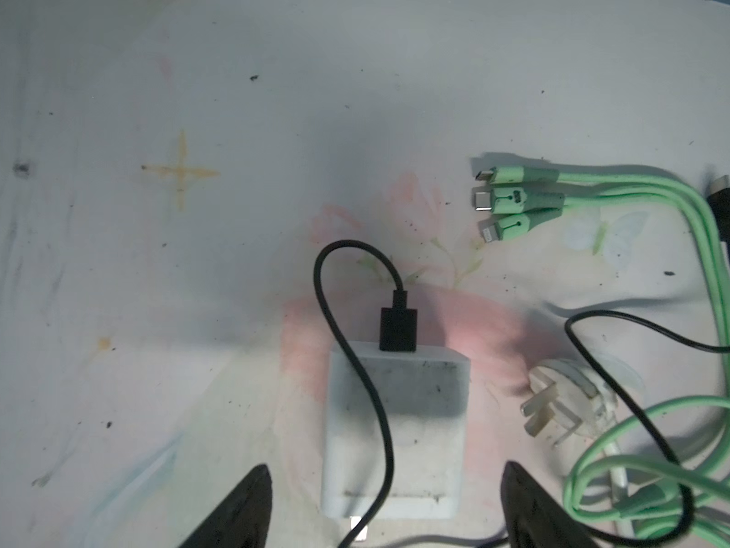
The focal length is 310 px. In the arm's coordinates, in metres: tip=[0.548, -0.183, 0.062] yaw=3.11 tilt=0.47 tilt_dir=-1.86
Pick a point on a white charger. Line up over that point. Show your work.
White charger: pixel (393, 426)
Going straight down, the gripper lands at: (373, 441)
Offset right in the picture ≈ 0.008 m
Offset up in the picture ≈ 0.004 m
Picture right, in the arm's axes = (cos(yaw), sin(yaw)) = (cos(3.11), sin(3.11)) = (-1.000, 0.032)
Picture up, in the arm's axes = (-sin(yaw), cos(yaw)) = (-0.032, -1.000)
Move = offset right · picture right + offset up · picture up = 0.008 · (-1.000, 0.032) + 0.004 · (-0.032, -1.000) = (-0.008, -0.004) m
New position = tip + move = (0.548, -0.183) + (-0.008, -0.004) = (0.540, -0.187) m
Length of the move = √((-0.008)² + (-0.004)²) = 0.009 m
Lined up already (within 0.02 m)? 0.009 < 0.02, so yes
